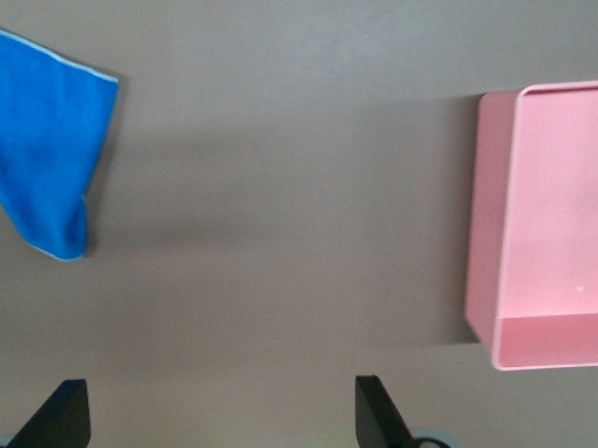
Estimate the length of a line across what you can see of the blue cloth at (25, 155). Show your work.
Actual size ≈ 21.7 cm
Edge pixels: (12, 222), (47, 49)
Apparent size = √((47 − 12)² + (222 − 49)²) = 177 px
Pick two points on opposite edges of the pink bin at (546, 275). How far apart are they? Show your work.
Actual size ≈ 33.3 cm
Edge pixels: (545, 85), (545, 367)
Apparent size = 367 − 85 = 282 px
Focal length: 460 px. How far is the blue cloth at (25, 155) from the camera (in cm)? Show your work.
Depth = focal length × actual size / apparent size = 460 × 21.7 / 177 = 56.4 cm
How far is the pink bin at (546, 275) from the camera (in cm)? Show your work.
Depth = focal length × actual size / apparent size = 460 × 33.3 / 282 = 54.3 cm
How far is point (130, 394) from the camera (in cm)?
66.5
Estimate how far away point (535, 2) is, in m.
0.506
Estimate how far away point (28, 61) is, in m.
0.534
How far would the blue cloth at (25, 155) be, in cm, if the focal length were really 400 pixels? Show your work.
Depth = focal length × actual size / apparent size = 400 × 21.7 / 177 = 49.0 cm
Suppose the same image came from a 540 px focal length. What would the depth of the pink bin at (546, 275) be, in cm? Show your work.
Depth = focal length × actual size / apparent size = 540 × 33.3 / 282 = 63.8 cm
